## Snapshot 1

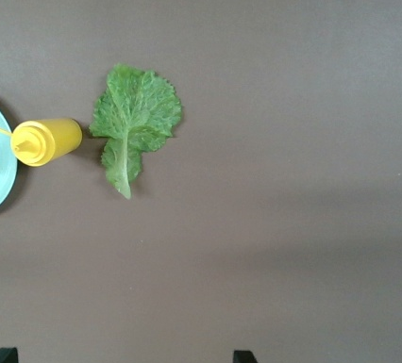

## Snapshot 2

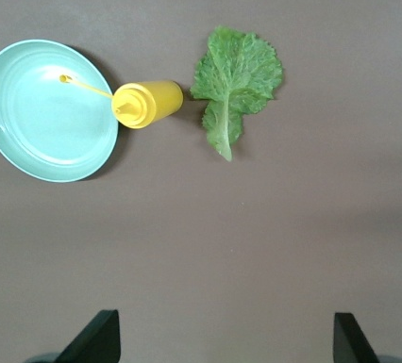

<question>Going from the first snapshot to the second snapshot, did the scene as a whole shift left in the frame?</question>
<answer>No</answer>
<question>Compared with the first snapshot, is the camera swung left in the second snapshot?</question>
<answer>Yes</answer>
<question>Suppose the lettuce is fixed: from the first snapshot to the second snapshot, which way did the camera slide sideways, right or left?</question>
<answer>Left</answer>
